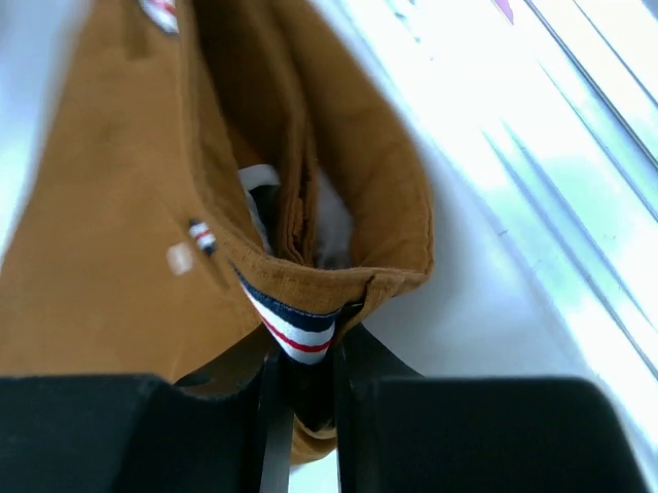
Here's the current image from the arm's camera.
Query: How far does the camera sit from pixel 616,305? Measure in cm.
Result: 13.7 cm.
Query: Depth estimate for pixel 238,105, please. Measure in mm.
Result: 166 mm.
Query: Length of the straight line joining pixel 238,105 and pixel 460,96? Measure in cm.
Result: 8.7 cm.
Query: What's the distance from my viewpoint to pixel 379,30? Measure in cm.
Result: 15.8 cm.
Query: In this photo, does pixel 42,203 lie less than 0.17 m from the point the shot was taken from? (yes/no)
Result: No.
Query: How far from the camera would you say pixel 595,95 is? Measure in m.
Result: 0.130 m.
